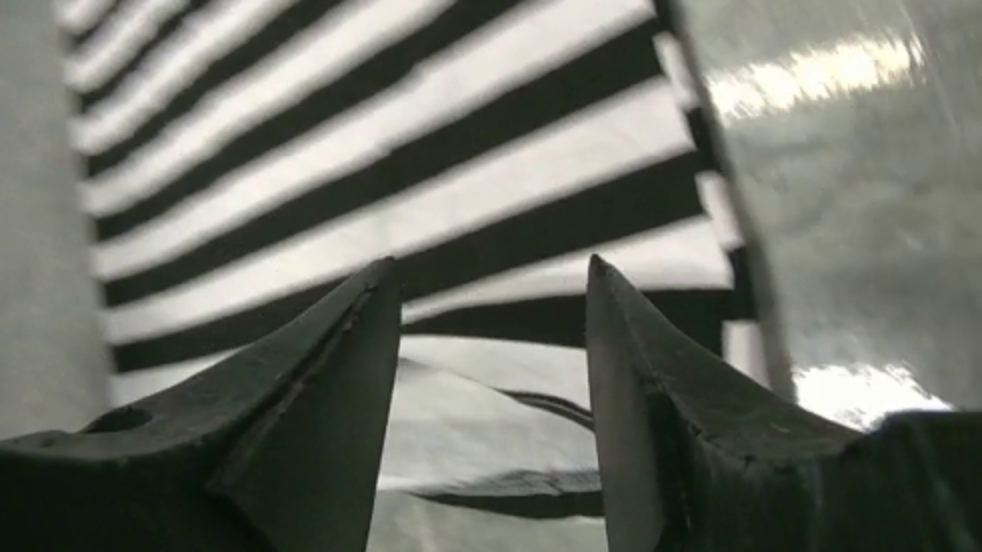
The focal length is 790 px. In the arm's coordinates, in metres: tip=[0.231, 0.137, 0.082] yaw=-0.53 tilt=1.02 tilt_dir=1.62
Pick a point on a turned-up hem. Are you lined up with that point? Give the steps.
Turned-up hem: at (523, 409)
Spot straight below the gripper: (700, 236)
Error right in the picture ≈ -0.061 m
Error up in the picture ≈ -0.061 m
Picture right, in the arm's axes = (cos(yaw), sin(yaw)) = (cos(-0.53), sin(-0.53)) = (0.863, -0.506)
Picture up, in the arm's axes = (-sin(yaw), cos(yaw)) = (0.506, 0.863)
Move = error right × picture right + error up × picture up = -0.061 × (0.863, -0.506) + (-0.061) × (0.506, 0.863) = (-0.084, -0.022) m
Target = tip + move = (0.231, 0.137) + (-0.084, -0.022) = (0.147, 0.115) m
Length of the move = √((-0.084)² + (-0.022)²) = 0.087 m
Lined up (within 0.02 m)? 0.087 ≥ 0.02, so no
